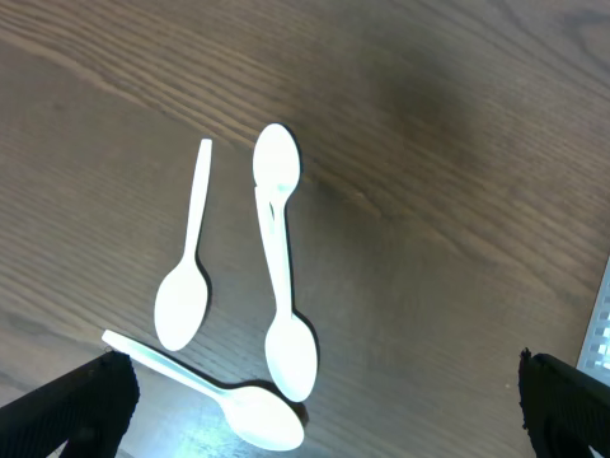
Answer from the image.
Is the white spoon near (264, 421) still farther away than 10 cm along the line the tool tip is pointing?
yes

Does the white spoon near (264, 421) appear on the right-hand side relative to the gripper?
no

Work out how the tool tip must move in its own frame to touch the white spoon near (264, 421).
4.3 cm to the left; 19.2 cm down; 14.2 cm forward

